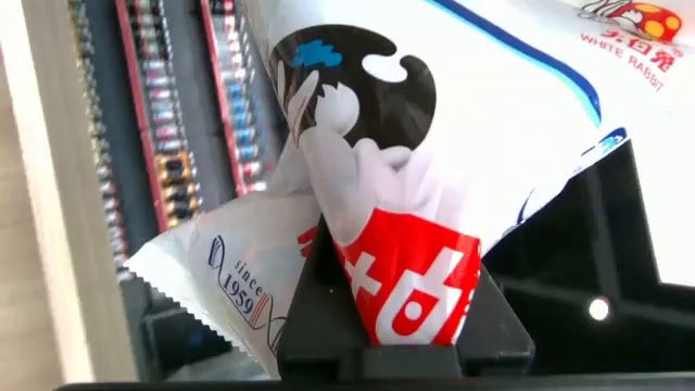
Q: From where the camera sits, does the surface at (29, 232) lie nearer than the surface at (55, 268)?
1. Yes
2. No
A: 2.
Q: what is distance of the surface at (74, 174) to the camera
1. 39.8 cm
2. 70.8 cm
A: 1.
Q: distance the surface at (32, 272) and the surface at (29, 232)
1. 8.0 cm
2. 4.3 cm
A: 2.
Q: How much extra depth does the surface at (92, 212) have over the surface at (48, 163)?
1. 49.5 cm
2. 11.5 cm
3. 5.5 cm
4. 23.9 cm
A: 3.
Q: The surface at (55, 268) to the surface at (74, 174), how far?
1. 31.3 cm
2. 7.7 cm
3. 19.6 cm
4. 12.3 cm
A: 4.
Q: what is distance between the surface at (48, 163) and the surface at (92, 212)
1. 15.0 cm
2. 3.9 cm
3. 2.0 cm
4. 7.6 cm
A: 4.
